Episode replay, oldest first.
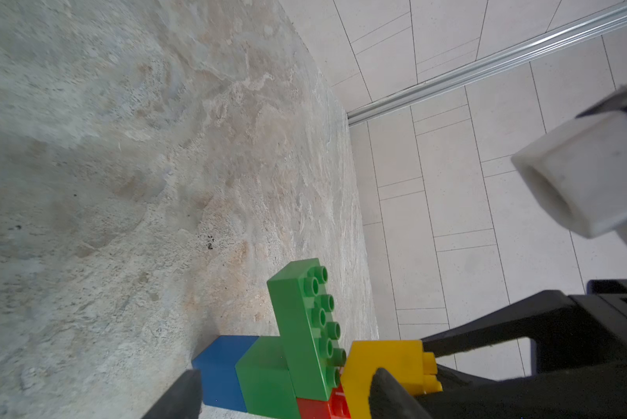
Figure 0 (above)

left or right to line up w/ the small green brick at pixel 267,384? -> left
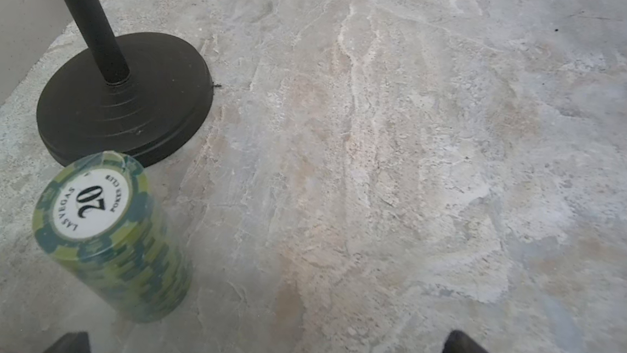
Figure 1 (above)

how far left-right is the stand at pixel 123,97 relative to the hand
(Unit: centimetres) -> left: 8.7
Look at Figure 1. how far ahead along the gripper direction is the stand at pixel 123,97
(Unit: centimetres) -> 15.2
